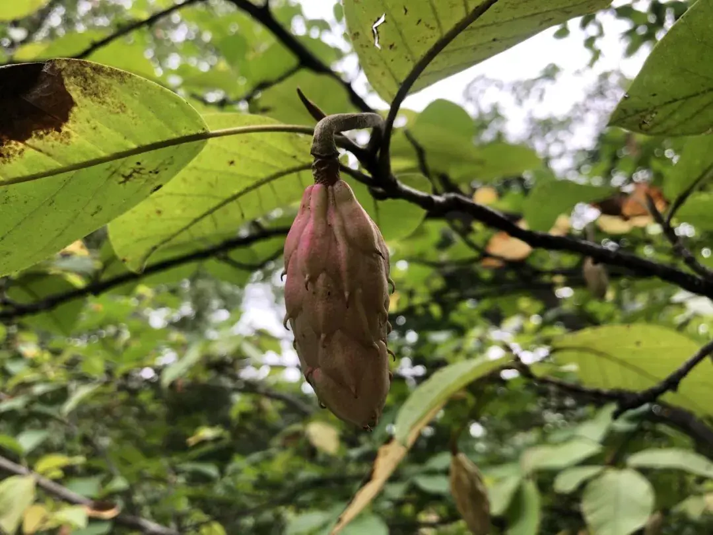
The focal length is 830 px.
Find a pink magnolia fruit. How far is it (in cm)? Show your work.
Location: (340, 300)
Opposite edges: (327, 117), (355, 424)
Size in pixels = sqrt((355 - 327)^2 + (424 - 117)^2) = 308 px
Real size ≈ 9.9 cm
Distance from the camera = focal length * real size / size in pixels = 830 * 9.9 / 308 = 26.7 cm
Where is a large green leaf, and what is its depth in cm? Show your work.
Location: (217, 190)
Opposite edges: (115, 250), (309, 137)
Size in pixels = sqrt((309 - 115)^2 + (250 - 137)^2) = 225 px
Real size ≈ 9.1 cm
Distance from the camera = focal length * real size / size in pixels = 830 * 9.1 / 225 = 33.6 cm
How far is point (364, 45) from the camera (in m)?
0.290
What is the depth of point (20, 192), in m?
0.276
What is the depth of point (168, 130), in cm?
28.6
